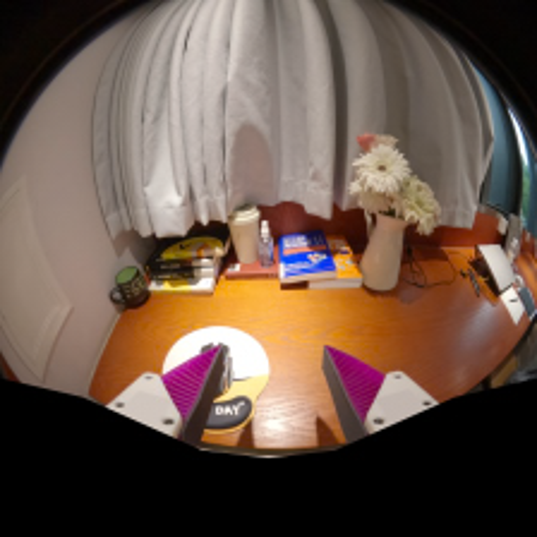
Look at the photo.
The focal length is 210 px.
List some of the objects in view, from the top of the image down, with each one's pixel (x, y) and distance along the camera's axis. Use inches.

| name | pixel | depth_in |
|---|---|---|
| white flower | [391, 142] | 13.0 |
| white flower | [382, 169] | 13.2 |
| white flower | [372, 202] | 15.1 |
| white flower | [415, 204] | 12.9 |
| beige travel cup | [243, 224] | 20.9 |
| clear spray bottle | [267, 243] | 21.7 |
| blue book | [303, 255] | 23.0 |
| white flower vase | [379, 264] | 19.1 |
| black cable | [415, 267] | 23.1 |
| red book | [233, 269] | 23.8 |
| orange book | [348, 274] | 21.0 |
| green mug | [130, 288] | 19.2 |

